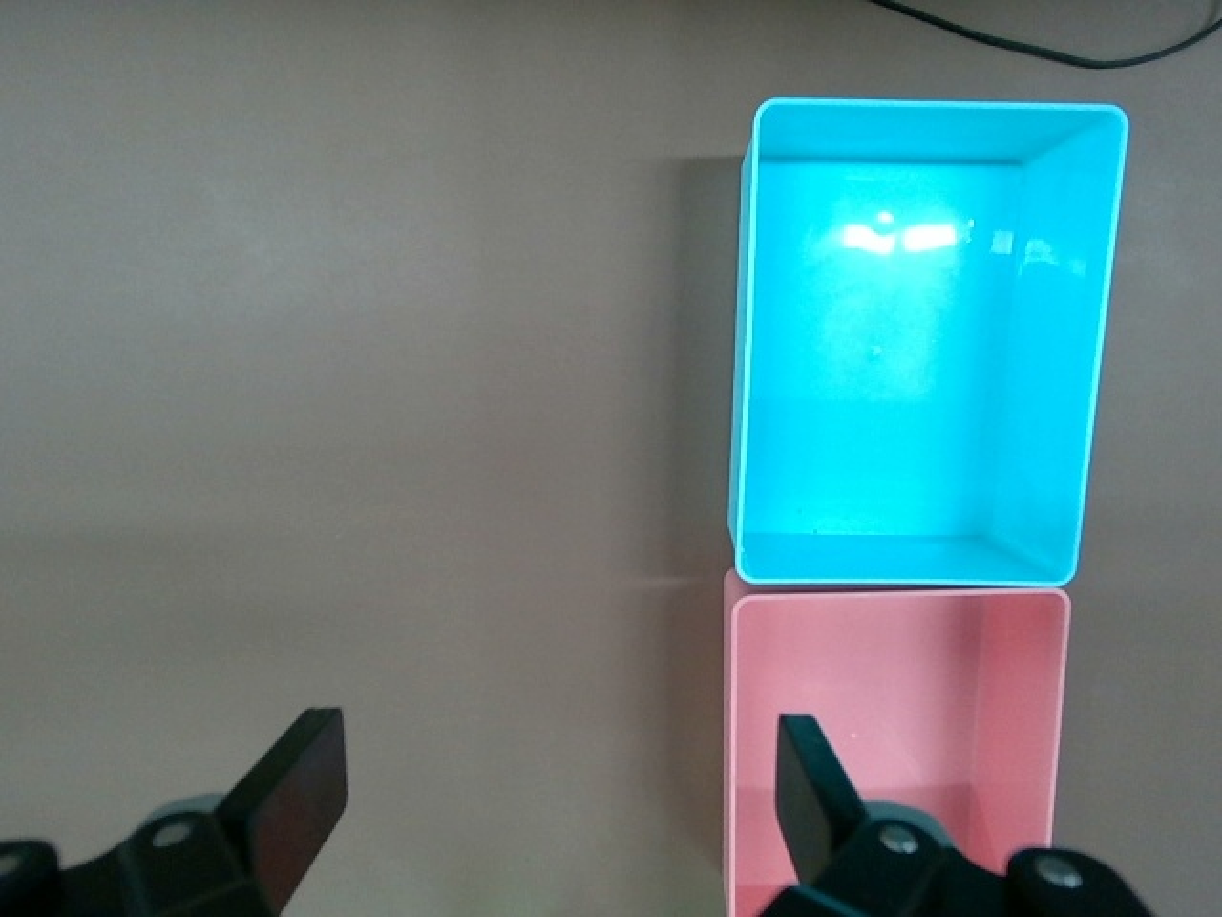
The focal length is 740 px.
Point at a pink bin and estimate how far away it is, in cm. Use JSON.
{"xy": [930, 686], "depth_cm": 63.4}
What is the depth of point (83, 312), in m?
0.58
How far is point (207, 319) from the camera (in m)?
0.58
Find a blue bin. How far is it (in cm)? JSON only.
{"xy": [927, 243], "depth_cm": 58.1}
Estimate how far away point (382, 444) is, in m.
0.60
